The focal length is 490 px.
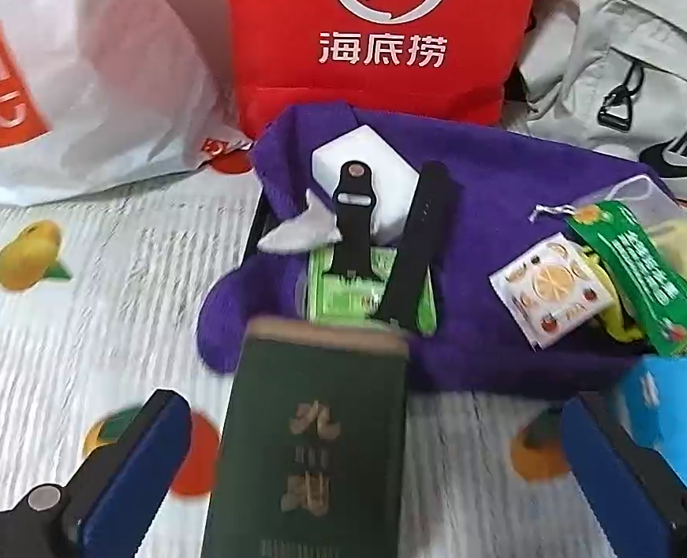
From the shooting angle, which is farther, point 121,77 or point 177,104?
point 177,104

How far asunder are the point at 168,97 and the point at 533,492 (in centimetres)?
35.3

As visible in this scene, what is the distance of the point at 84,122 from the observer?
0.27 metres

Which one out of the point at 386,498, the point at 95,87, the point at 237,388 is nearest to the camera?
the point at 386,498

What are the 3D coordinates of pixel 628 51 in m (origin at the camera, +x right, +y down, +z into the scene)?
(0.232, -0.187, 0.316)

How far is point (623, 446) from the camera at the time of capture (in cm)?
8.2

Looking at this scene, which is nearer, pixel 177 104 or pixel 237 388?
pixel 237 388

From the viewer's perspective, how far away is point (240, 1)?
0.30 m

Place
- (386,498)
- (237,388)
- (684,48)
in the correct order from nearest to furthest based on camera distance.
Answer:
(386,498) → (237,388) → (684,48)

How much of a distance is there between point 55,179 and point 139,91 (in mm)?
94

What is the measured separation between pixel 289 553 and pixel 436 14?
0.35m

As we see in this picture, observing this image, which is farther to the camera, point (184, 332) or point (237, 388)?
point (184, 332)

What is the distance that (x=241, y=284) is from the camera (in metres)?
0.27

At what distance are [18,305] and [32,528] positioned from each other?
0.29 metres

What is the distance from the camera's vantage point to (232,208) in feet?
1.16

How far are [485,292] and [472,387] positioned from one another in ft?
0.24

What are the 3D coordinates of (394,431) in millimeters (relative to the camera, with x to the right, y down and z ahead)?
(22, 67, 203)

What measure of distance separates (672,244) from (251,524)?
0.32 m

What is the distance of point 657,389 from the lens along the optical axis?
223 mm

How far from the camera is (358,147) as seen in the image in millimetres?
335

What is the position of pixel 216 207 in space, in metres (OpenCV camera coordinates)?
(-0.096, -0.053, 0.353)

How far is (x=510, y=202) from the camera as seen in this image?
372mm

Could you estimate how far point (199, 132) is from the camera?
0.36 m
